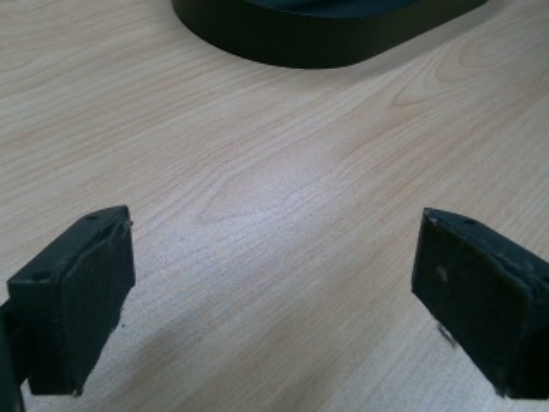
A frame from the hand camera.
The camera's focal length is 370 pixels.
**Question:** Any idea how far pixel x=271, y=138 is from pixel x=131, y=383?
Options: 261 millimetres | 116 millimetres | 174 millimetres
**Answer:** 116 millimetres

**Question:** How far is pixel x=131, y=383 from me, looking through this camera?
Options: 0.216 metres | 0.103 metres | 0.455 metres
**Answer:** 0.103 metres

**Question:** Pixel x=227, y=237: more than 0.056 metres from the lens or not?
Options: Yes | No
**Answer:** Yes

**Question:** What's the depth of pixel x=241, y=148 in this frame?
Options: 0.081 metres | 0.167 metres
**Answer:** 0.167 metres

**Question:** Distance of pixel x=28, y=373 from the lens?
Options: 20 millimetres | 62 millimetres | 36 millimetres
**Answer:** 62 millimetres

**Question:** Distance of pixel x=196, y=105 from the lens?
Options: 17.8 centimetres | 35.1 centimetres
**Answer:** 17.8 centimetres

